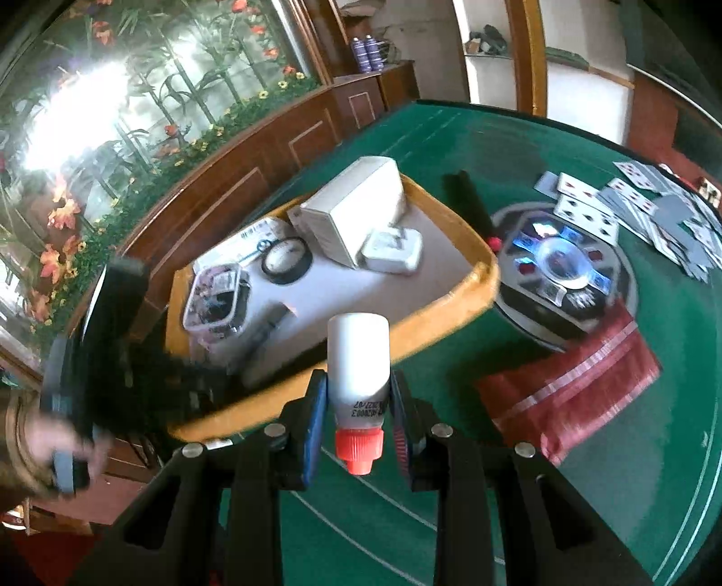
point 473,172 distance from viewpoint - 330 mm
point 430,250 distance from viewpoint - 258 mm
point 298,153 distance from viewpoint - 1102 mm
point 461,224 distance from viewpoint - 226 mm
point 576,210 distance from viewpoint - 247 mm
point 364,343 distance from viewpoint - 109 mm
